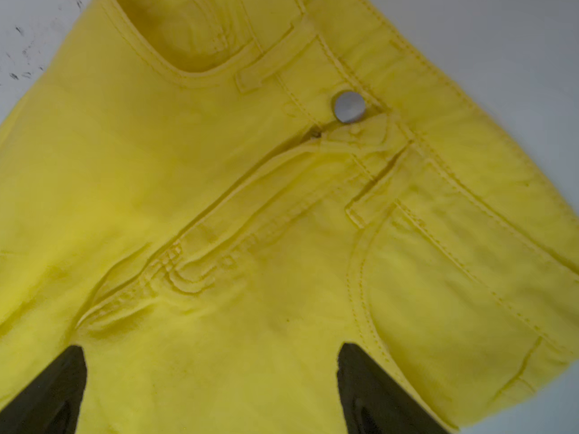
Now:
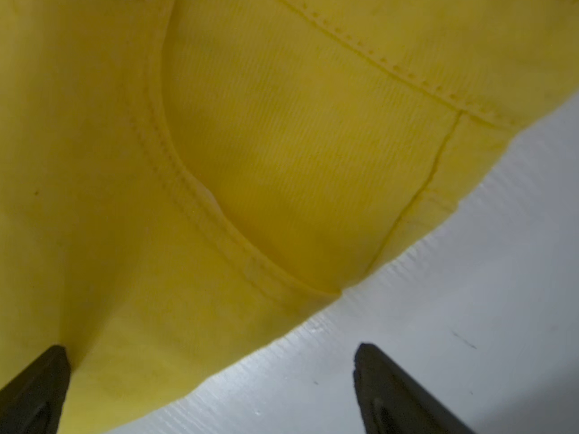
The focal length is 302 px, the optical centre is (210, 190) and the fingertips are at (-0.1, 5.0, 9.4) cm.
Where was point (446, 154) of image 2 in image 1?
[530, 360]
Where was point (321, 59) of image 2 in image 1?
[454, 283]
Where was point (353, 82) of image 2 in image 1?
[472, 297]
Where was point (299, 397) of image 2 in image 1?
out of view
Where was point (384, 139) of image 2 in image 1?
[488, 335]
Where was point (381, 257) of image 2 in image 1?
[485, 413]
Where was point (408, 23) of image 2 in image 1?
[509, 275]
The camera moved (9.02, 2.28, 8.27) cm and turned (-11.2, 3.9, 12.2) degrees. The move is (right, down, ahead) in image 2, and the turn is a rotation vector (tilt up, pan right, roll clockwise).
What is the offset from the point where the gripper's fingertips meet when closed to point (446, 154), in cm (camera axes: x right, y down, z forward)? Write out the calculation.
Same point in image 1: (530, 360)
Lens distortion: small, but non-square pixels can throw off triangulation
Depth: about 9.4 cm
Right of the camera = (x - centre x) * depth / focal length = (446 - 210) * 9.4 / 302 = 7.3 cm
Down from the camera = (y - centre y) * depth / focal length = (154 - 190) * 9.4 / 302 = -1.1 cm
Offset = (right, down, depth) - fingertips = (7.3, -1.1, 9.4) - (-0.1, 5.0, 9.4) = (7.4, -6.1, 0.0) cm
Between the fingers? no
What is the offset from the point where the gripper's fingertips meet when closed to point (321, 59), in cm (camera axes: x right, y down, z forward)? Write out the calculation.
Same point in image 1: (454, 283)
Lens distortion: small, but non-square pixels can throw off triangulation
Depth: about 9.3 cm
Right of the camera: about 3.4 cm
Down from the camera: about -3.8 cm
Offset = (right, down, depth) - fingertips = (3.4, -3.8, 9.3) - (-0.1, 5.0, 9.4) = (3.5, -8.8, -0.1) cm
Between the fingers? no
